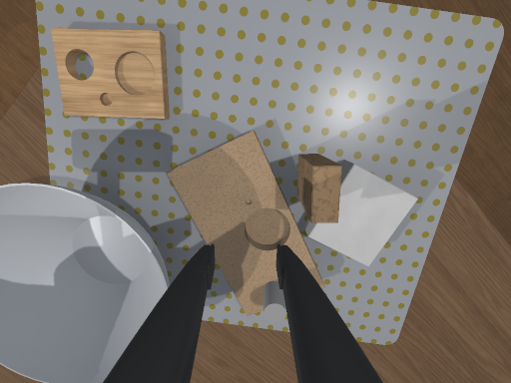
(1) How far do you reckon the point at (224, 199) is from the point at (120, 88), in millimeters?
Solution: 127
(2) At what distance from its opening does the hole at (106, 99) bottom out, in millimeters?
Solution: 4
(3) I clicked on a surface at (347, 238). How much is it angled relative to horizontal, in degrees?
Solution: 0
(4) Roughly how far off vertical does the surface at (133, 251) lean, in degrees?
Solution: 90
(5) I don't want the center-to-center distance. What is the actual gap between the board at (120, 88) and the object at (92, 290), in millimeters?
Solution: 67
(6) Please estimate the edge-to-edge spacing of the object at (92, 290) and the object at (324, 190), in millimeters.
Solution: 112
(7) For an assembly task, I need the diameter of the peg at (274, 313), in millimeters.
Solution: 20
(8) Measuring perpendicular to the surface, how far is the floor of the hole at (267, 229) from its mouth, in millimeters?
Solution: 12
